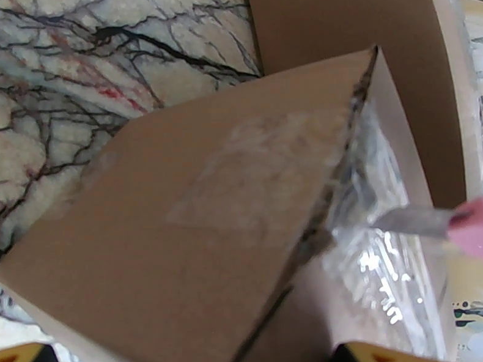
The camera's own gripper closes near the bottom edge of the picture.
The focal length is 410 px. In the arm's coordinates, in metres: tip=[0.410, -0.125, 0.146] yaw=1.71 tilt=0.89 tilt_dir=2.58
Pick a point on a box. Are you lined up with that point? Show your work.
Box: at (161, 273)
Where the gripper would land if lowered vertically: (173, 352)
Error right in the image ≈ 0.006 m, ignoring height (the point only appears left of the landing spot because of the viewpoint)
Error up in the image ≈ 0.019 m
Image right, in the arm's axes = (cos(yaw), sin(yaw)) = (cos(1.71), sin(1.71)) = (-0.139, 0.990)
Image up, in the arm's axes = (-sin(yaw), cos(yaw)) = (-0.990, -0.139)
Move = error right · image right + error up · image up = 0.006 · (-0.139, 0.990) + 0.019 · (-0.990, -0.139) = (-0.020, 0.003) m
New position = tip + move = (0.410, -0.125) + (-0.020, 0.003) = (0.390, -0.122) m
Distance to move = √((-0.020)² + 0.003²) = 0.02022 m
Lined up (within 0.02 m)? 0.02022 ≥ 0.02, so no
